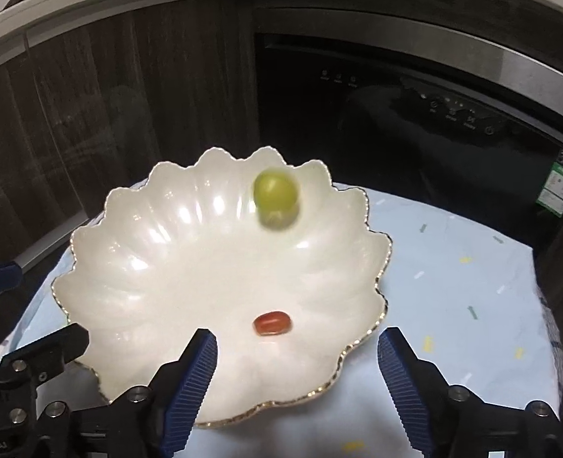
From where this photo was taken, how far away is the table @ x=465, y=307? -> Around 25 centimetres.
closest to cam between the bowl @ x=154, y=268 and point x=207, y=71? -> The bowl @ x=154, y=268.
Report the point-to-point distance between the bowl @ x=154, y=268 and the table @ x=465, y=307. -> Around 31 centimetres.
